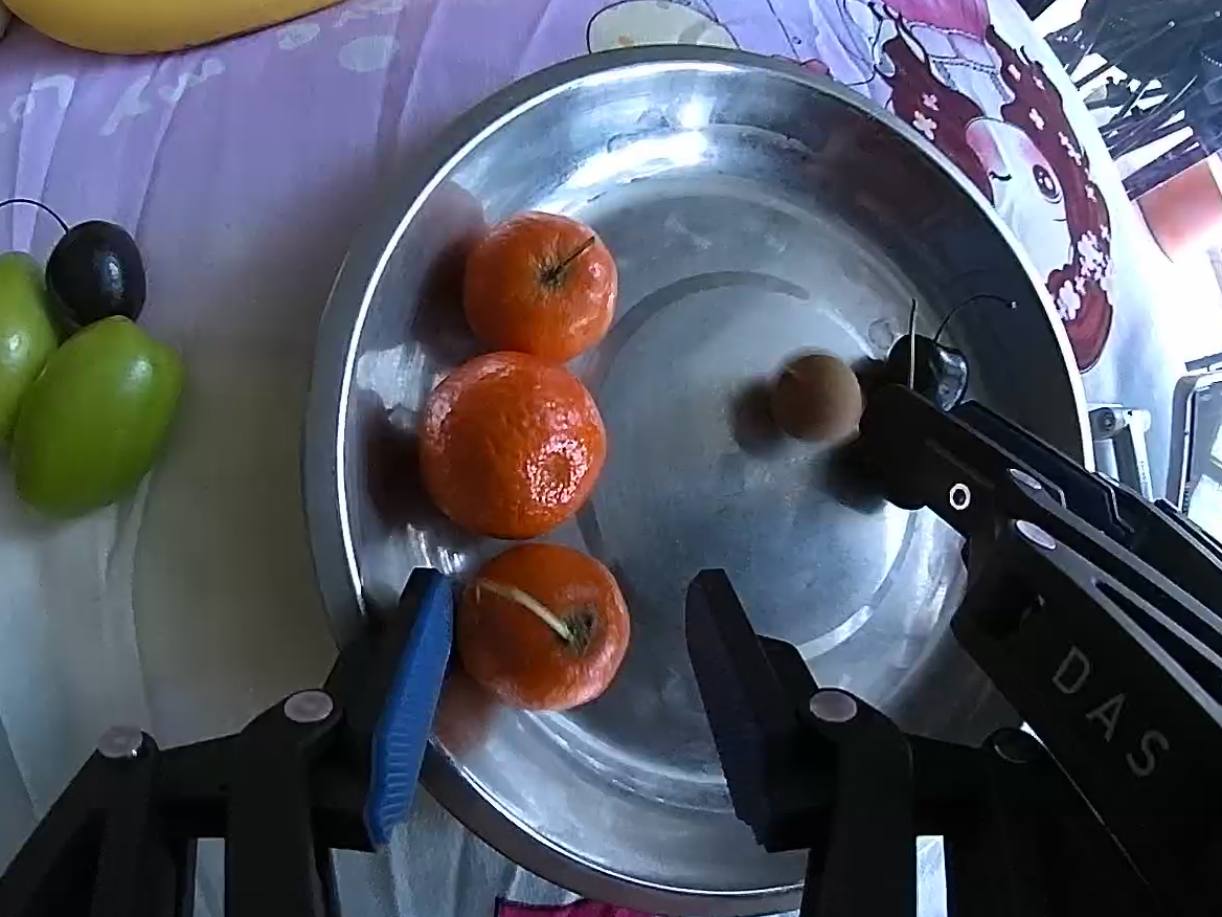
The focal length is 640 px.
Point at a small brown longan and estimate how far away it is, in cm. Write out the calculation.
Location: (814, 395)
Edge pixels: (817, 352), (817, 441)
Size in pixels = 441 - 352 = 89 px
Physical size: about 2.5 cm
Depth = focal length * physical size / size in pixels = 640 * 2.5 / 89 = 18.0 cm
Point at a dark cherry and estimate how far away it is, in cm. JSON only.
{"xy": [93, 271], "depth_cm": 12.4}
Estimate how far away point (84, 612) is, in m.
0.124
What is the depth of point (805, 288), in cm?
19.0
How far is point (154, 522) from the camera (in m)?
0.134
